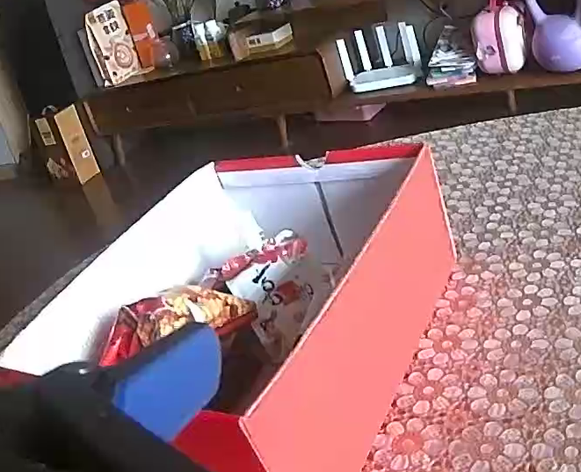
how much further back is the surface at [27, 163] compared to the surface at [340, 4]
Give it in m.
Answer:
About 1.17m
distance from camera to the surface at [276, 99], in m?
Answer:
About 2.14m
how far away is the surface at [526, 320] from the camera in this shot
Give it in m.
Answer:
About 0.42m
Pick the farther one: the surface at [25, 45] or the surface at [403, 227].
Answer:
The surface at [25, 45]
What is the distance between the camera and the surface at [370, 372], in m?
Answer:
About 0.37m
